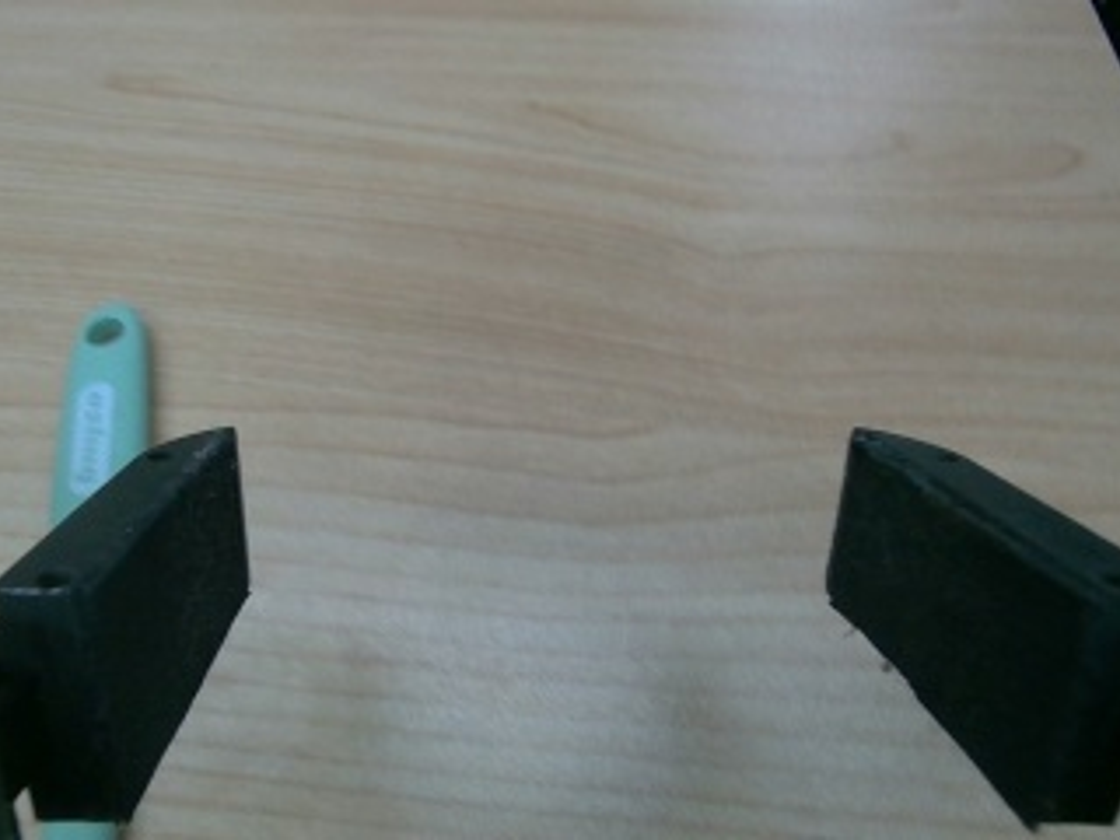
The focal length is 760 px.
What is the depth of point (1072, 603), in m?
0.06
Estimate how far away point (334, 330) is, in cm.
16.6
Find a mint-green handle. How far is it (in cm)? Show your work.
Pixel: (106, 393)
Opposite edges: (61, 409), (148, 419)
Size in the image = sqrt((148 - 61)^2 + (419 - 409)^2) = 88 px
Real size: about 1.7 cm
Depth = focal length * real size / size in the image = 760 * 1.7 / 88 = 14.7 cm
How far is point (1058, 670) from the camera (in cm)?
6.5
